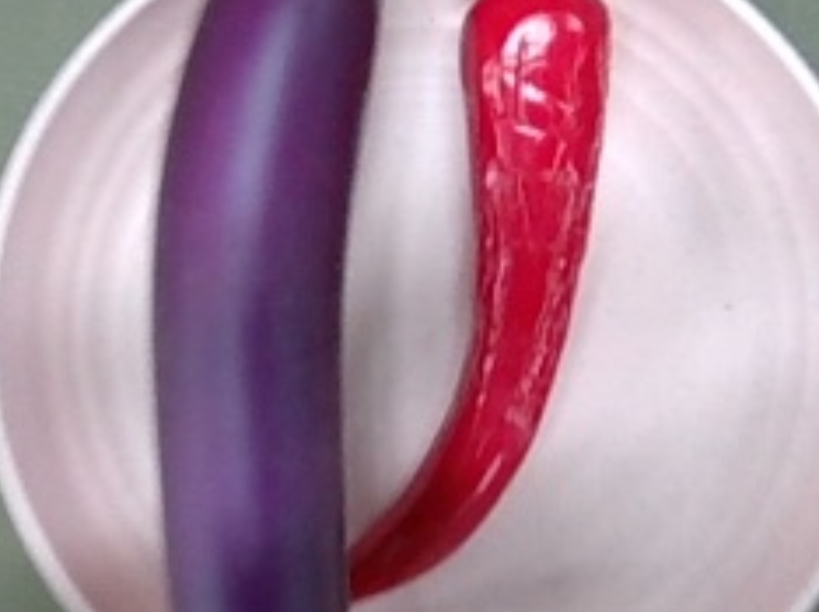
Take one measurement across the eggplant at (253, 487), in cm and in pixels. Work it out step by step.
Physical span ≈ 3.6 cm
Edge pixels: (163, 487), (345, 489)
Span in the image = sqrt((345 - 163)^2 + (489 - 487)^2) = 182 px
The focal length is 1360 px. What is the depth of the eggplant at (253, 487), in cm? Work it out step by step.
Depth = focal length * physical span / span in the image = 1360 * 3.6 / 182 = 26.9 cm
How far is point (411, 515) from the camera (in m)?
0.303
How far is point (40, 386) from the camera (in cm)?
30.7
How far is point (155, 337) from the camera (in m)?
0.266
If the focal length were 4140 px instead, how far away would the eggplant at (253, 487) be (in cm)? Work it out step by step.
Depth = focal length * physical span / span in the image = 4140 * 3.6 / 182 = 81.9 cm
